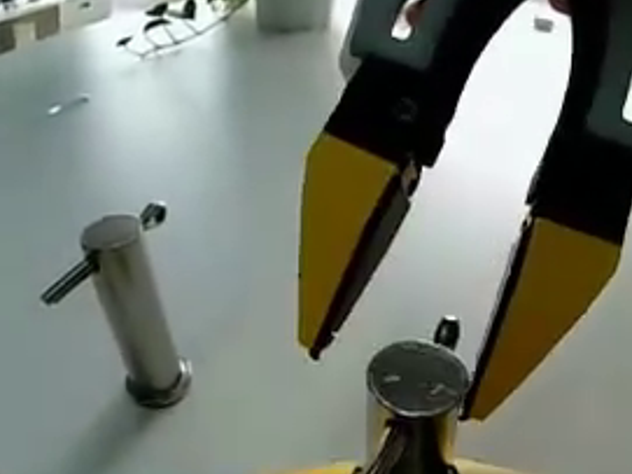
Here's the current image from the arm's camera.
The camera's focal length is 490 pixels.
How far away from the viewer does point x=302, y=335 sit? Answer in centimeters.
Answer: approximately 11.5 centimetres
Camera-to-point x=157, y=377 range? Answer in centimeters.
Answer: approximately 15.8 centimetres
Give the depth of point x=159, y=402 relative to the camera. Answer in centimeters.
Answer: approximately 16.2 centimetres
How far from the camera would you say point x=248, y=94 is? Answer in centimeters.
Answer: approximately 45.8 centimetres
